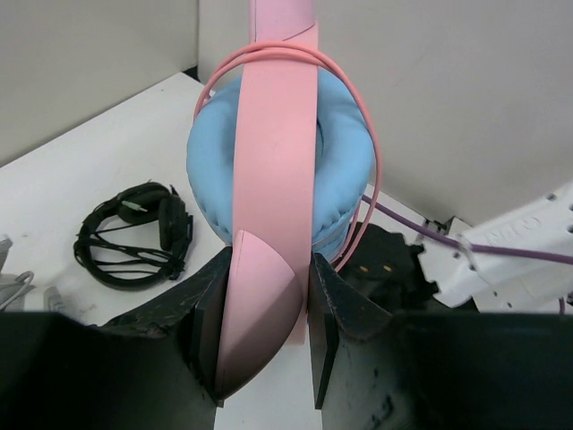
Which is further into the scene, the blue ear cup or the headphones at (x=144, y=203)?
The headphones

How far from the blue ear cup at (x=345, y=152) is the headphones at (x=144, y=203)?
48.5 cm

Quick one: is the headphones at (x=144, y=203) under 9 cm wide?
No

